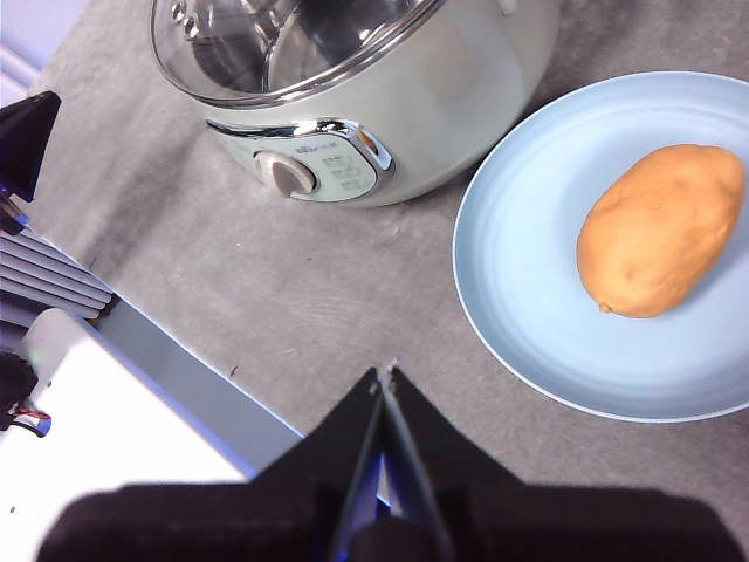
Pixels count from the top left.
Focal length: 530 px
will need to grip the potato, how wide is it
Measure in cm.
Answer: Around 6.0 centimetres, I'd say.
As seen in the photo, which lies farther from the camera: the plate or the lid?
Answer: It would be the lid.
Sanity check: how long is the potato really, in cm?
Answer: Estimated 9.4 centimetres.
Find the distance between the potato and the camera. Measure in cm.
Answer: About 24.4 centimetres.
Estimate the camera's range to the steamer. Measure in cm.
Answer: It's 27.9 centimetres away.
